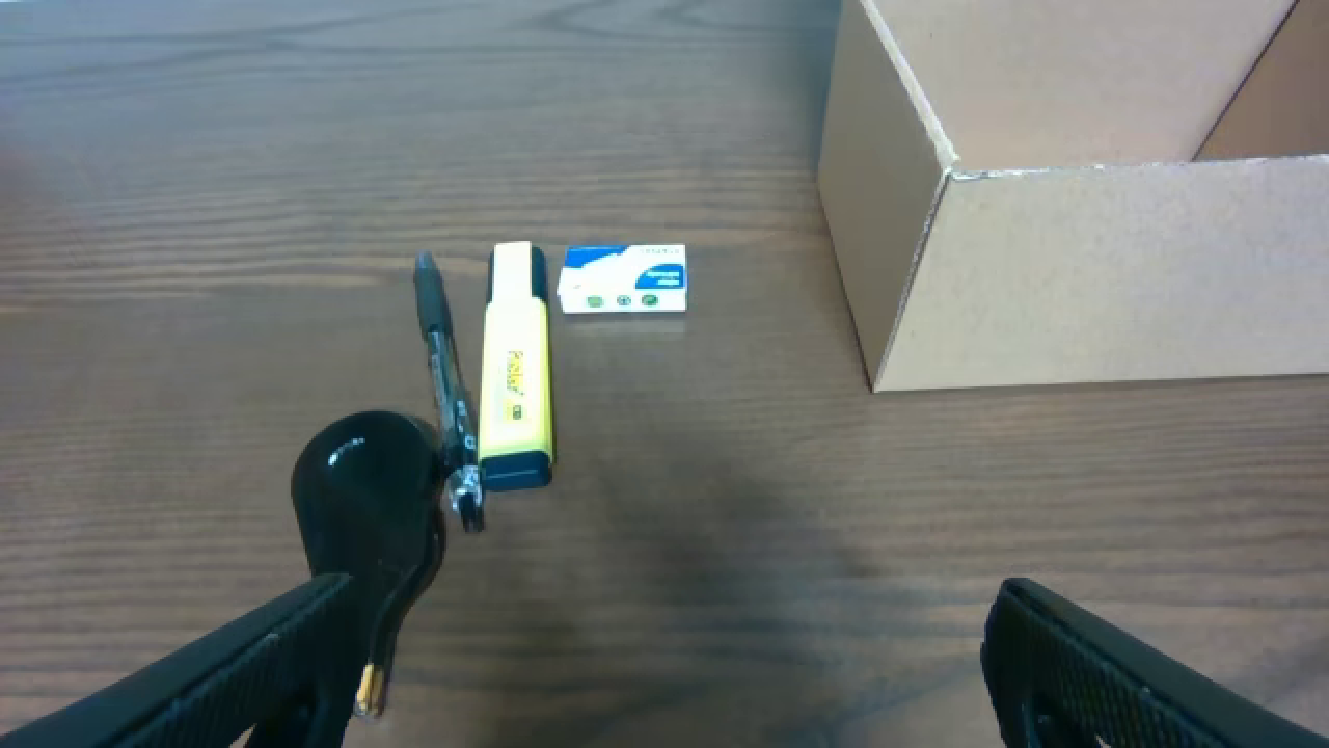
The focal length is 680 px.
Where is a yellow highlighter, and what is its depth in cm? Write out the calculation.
Location: (513, 375)
Opposite edges: (482, 365), (549, 365)
Apparent size = 549 - 482 = 67 px
Real size ≈ 2.5 cm
Depth = focal length × real size / apparent size = 680 × 2.5 / 67 = 25.4 cm
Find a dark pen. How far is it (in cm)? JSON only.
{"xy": [464, 491], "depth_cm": 22.5}
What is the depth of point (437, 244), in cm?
31.9
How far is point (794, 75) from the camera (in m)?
0.404
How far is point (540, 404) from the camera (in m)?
0.242
